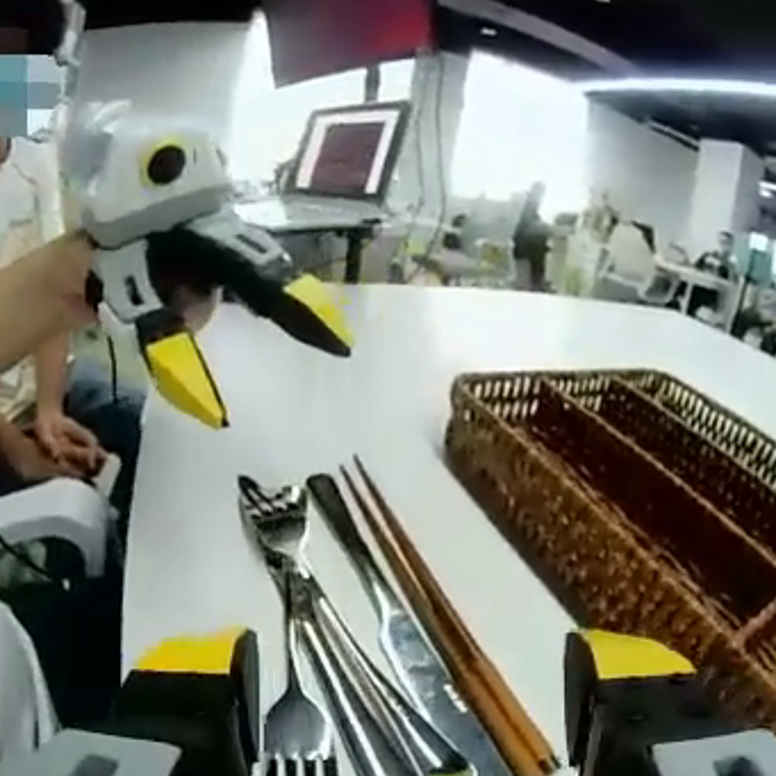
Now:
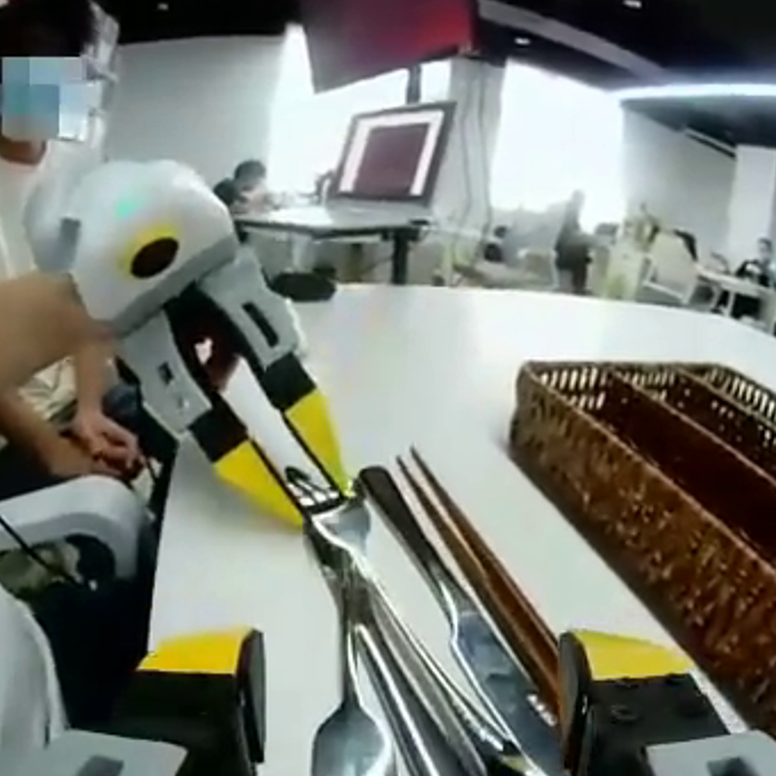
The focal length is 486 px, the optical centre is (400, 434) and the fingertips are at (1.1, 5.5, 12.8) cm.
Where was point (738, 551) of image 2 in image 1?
[641, 561]
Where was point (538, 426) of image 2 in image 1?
[469, 435]
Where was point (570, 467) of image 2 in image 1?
[498, 473]
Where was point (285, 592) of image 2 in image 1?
[239, 590]
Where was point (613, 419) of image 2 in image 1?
[546, 426]
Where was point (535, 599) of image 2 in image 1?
[455, 600]
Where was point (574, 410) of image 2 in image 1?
[500, 423]
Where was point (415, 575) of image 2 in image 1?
[352, 576]
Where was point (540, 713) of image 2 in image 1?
[454, 701]
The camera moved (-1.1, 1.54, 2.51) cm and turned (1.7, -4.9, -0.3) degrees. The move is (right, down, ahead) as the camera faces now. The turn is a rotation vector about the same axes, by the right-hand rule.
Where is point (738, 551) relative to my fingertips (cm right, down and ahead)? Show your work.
Match in image 1: (641, 561)
Lens distortion: too large to triangulate
Depth by eye ~ 14.8 cm
Right of the camera ~ 12.9 cm
Down from the camera ~ 4.5 cm
Offset = (right, down, depth) - fingertips = (12.9, 4.5, 14.8) - (1.1, 5.5, 12.8) = (11.8, -1.0, 2.0) cm
Would closing now pinch that exact spot? no
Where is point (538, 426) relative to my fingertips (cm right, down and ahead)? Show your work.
Match in image 1: (469, 435)
Lens distortion: too large to triangulate
Depth by eye ~ 28.2 cm
Right of the camera ~ 8.2 cm
Down from the camera ~ -0.5 cm
Offset = (right, down, depth) - fingertips = (8.2, -0.5, 28.2) - (1.1, 5.5, 12.8) = (7.1, -6.0, 15.4) cm
Would closing now pinch that exact spot? no
